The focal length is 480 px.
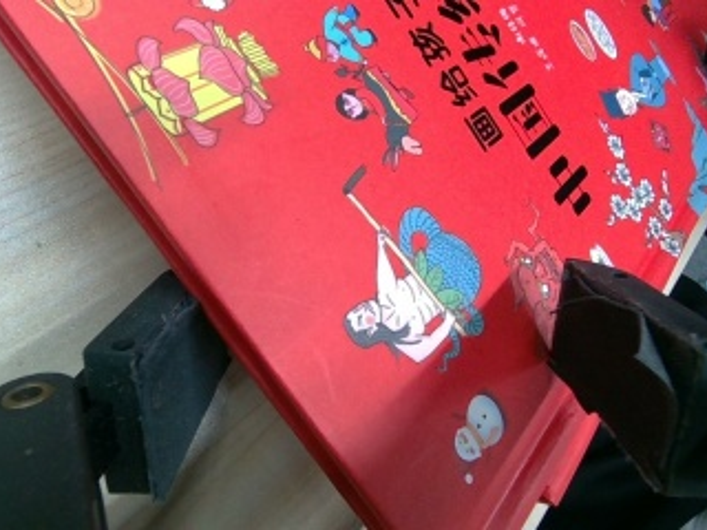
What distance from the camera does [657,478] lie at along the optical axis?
0.232ft

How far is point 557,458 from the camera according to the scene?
102mm

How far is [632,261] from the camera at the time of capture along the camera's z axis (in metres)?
0.151

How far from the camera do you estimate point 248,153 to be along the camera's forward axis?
86 mm

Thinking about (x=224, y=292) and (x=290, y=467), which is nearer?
(x=224, y=292)

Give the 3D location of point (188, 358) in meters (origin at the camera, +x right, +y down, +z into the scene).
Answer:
(-0.026, 0.015, 0.075)

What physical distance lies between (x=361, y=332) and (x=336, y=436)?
1.8 centimetres

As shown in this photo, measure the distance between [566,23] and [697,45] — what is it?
0.088 meters

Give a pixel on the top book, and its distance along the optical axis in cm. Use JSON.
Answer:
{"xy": [325, 221], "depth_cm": 8.9}

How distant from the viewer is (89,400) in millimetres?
65

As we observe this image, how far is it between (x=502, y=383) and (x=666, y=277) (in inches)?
3.93

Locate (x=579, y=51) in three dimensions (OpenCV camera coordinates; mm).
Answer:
(79, -75, 167)

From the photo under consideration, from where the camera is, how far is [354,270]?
90 millimetres

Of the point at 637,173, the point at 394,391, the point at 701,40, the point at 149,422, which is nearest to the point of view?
the point at 149,422

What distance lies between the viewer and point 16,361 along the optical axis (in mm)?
91

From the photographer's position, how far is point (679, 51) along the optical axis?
0.200 metres

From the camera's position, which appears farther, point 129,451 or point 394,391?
point 394,391

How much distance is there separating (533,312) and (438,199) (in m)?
0.036
